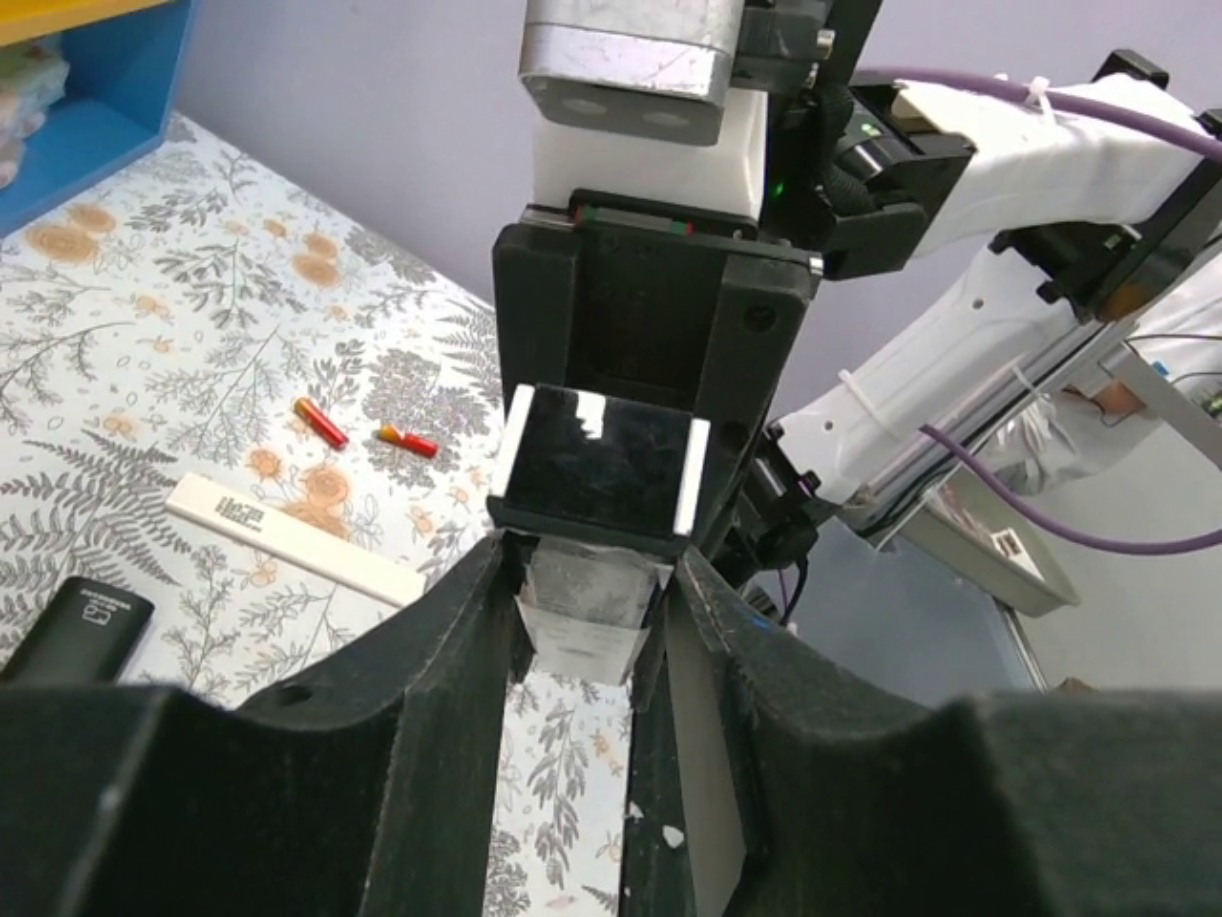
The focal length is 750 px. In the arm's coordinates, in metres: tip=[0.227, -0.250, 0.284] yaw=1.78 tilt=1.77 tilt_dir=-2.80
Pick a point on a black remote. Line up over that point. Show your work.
Black remote: pixel (83, 640)
Spot straight below the gripper: (540, 613)
Gap right in the picture ≈ -0.110 m
Gap up in the picture ≈ 0.102 m, after correcting for the viewing angle (in raw pixels, the point is below the landing spot)
Picture right, in the arm's axes = (cos(yaw), sin(yaw)) = (cos(1.78), sin(1.78)) = (-0.208, 0.978)
Picture up, in the arm's axes = (-sin(yaw), cos(yaw)) = (-0.978, -0.208)
Move = gap right × picture right + gap up × picture up = -0.110 × (-0.208, 0.978) + 0.102 × (-0.978, -0.208) = (-0.077, -0.129) m
New position = tip + move = (0.227, -0.250) + (-0.077, -0.129) = (0.150, -0.379) m
Distance to move = √((-0.077)² + (-0.129)²) = 0.150 m
Lined up before the move (within 0.02 m)? 0.150 ≥ 0.02, so no
